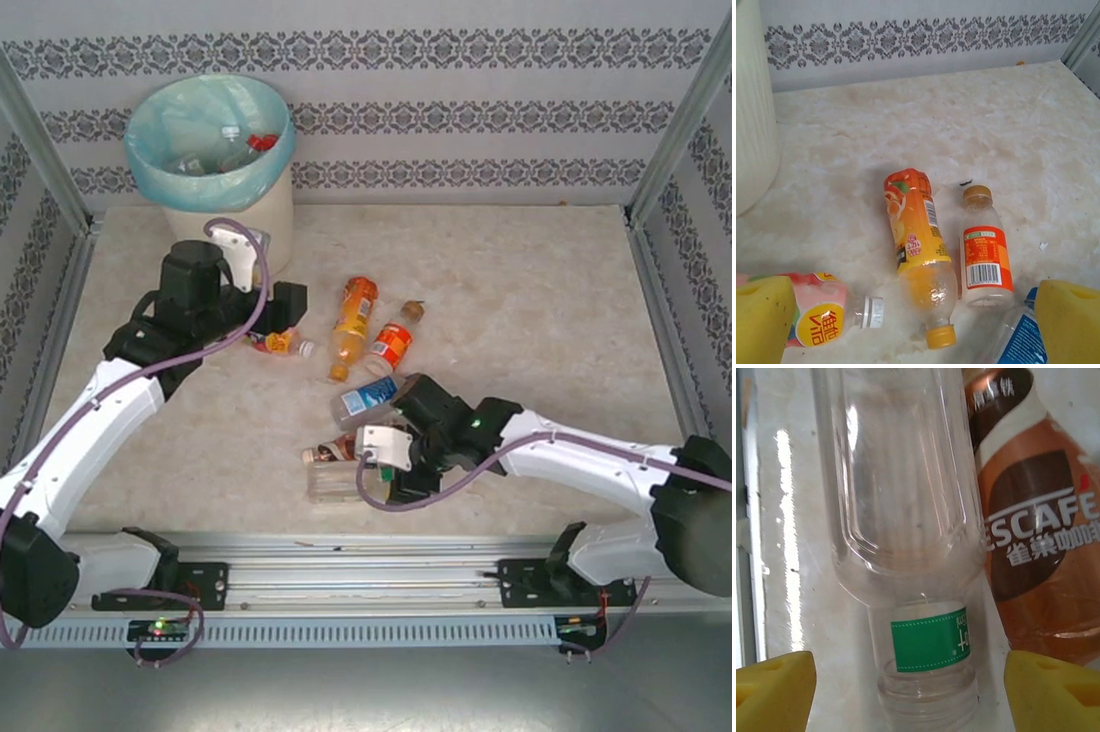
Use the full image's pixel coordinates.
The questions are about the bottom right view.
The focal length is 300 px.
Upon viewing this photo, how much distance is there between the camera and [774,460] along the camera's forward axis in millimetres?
153

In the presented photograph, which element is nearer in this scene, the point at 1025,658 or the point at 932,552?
the point at 1025,658

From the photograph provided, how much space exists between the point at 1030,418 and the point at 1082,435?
2.50 inches

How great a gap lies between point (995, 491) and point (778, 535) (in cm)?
10.8

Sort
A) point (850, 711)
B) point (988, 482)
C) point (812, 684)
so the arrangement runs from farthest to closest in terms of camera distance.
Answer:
point (850, 711), point (988, 482), point (812, 684)

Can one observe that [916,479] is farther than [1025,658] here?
Yes

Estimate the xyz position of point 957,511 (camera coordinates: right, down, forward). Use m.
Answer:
(0.021, -0.020, 0.156)

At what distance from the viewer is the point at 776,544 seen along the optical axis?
0.151 m

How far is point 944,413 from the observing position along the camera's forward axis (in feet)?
0.520

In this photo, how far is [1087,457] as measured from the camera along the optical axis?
0.110 metres

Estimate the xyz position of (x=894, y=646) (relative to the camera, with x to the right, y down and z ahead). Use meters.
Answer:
(-0.008, 0.035, 0.106)

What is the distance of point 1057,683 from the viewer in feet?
0.230

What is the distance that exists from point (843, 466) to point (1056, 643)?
12.6cm

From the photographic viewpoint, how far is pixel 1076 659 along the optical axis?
10.6cm

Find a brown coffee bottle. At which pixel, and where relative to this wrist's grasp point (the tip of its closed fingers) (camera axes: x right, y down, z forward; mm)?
[1045, 572], offset (48, -28, 15)

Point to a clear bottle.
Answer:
(900, 481)

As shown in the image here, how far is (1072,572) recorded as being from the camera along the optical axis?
10.4cm

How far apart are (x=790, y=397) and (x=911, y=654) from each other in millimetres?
144

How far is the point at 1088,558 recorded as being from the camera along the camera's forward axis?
4.01 inches
